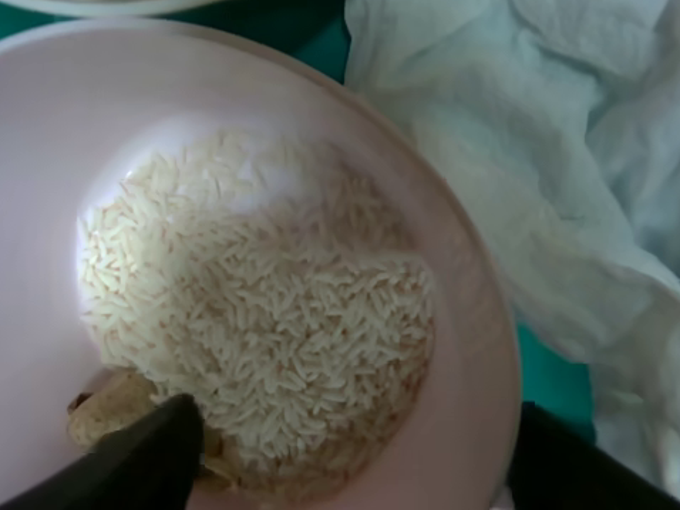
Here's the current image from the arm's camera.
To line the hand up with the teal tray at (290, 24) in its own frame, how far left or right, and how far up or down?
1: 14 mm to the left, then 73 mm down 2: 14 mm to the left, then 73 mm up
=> 2
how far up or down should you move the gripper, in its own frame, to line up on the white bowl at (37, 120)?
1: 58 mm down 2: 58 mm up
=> 2
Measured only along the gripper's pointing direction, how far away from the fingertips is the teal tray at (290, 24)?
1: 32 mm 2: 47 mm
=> 2
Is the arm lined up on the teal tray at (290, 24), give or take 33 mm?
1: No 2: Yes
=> 1
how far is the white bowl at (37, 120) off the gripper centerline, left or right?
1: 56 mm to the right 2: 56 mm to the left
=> 2
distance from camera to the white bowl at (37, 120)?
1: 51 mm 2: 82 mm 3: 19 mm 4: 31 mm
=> 2
